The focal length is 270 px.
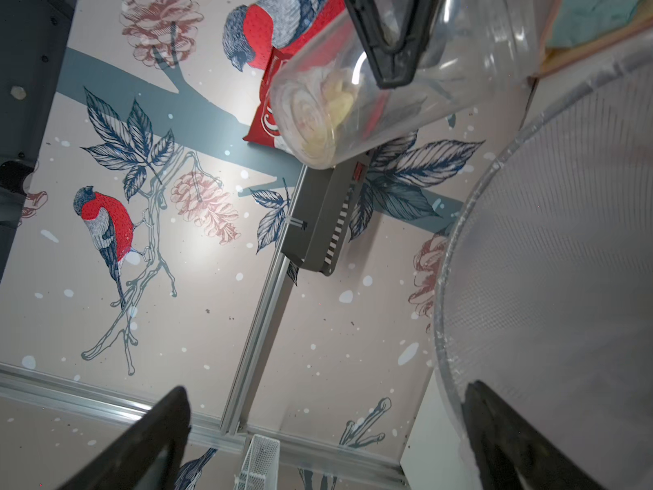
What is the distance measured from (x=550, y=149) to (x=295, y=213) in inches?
16.44

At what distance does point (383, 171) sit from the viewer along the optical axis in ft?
2.072

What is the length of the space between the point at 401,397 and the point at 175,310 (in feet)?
1.866

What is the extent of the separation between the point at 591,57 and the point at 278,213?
0.639m

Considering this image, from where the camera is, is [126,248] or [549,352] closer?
[549,352]

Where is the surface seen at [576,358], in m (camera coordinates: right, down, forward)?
(0.213, 0.091, 0.240)

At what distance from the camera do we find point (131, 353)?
1.951 feet

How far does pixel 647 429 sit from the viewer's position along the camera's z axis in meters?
0.214

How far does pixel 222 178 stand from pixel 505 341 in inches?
22.06

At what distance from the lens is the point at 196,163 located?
1.913ft

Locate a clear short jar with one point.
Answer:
(357, 97)

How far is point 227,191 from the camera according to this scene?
596 mm

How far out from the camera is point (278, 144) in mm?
536

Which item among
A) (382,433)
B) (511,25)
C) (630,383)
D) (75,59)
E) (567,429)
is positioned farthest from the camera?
(382,433)

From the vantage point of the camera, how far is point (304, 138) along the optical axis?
160 mm

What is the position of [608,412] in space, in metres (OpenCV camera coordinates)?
(0.219, 0.122, 0.220)

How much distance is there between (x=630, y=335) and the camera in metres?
0.256

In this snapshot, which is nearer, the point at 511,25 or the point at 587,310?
the point at 511,25
